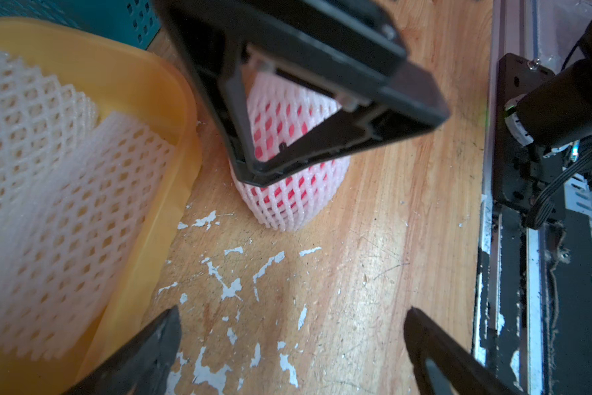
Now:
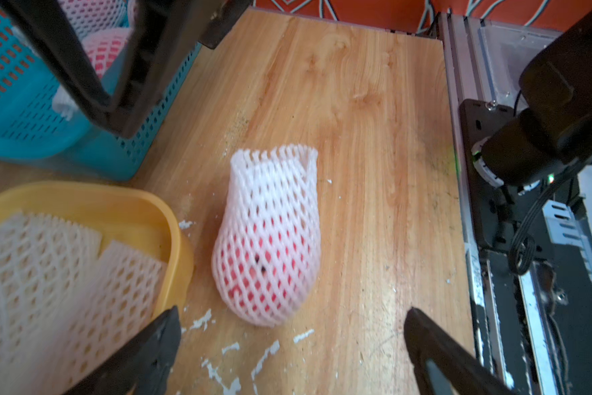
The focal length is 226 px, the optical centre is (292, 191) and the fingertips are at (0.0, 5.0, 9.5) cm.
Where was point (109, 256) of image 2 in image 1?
[109, 124]
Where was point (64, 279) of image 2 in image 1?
[56, 139]
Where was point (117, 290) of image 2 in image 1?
[117, 159]
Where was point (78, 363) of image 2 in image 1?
[71, 222]
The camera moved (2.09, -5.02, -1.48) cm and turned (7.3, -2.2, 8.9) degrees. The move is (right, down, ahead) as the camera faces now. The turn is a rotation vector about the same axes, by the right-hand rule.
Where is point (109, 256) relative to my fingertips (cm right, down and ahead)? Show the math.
In image 1: (109, 124)
Lens distortion: small, but non-square pixels can throw off triangulation
Depth ≈ 17.5 cm
Right of the camera ≈ -14.2 cm
Down from the camera ≈ 4.7 cm
Offset = (right, down, depth) - fingertips = (-14.2, 4.7, 17.5) - (0.0, 5.0, 9.5) = (-14.2, -0.3, 8.0) cm
Would closing now pinch that exact spot? no
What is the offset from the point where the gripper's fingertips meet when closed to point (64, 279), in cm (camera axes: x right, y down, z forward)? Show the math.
In image 1: (56, 139)
Lens distortion: small, but non-square pixels can throw off triangulation
Depth ≈ 16.6 cm
Right of the camera ≈ -16.8 cm
Down from the camera ≈ 6.1 cm
Offset = (right, down, depth) - fingertips = (-16.8, 6.1, 16.6) - (0.0, 5.0, 9.5) = (-16.8, 1.1, 7.1) cm
Would closing now pinch that exact spot? no
